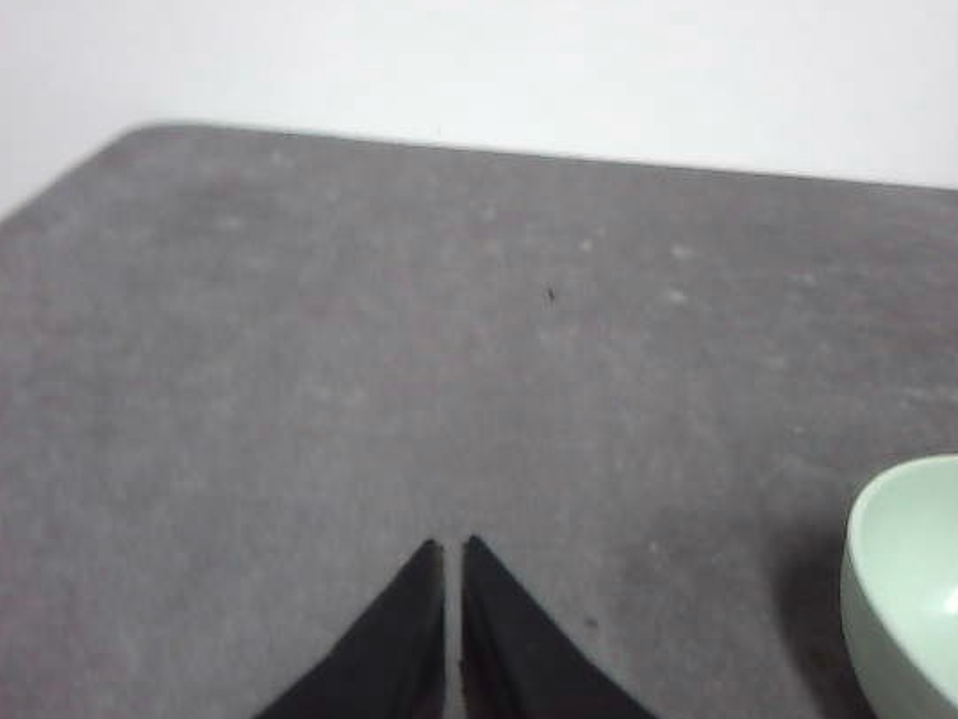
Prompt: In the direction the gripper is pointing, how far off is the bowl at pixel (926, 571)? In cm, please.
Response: Approximately 12.3cm.

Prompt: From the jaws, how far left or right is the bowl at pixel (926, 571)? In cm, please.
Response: Right by 15.5cm.

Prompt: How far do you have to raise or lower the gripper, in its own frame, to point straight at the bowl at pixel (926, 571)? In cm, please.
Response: Down by 8.6cm.

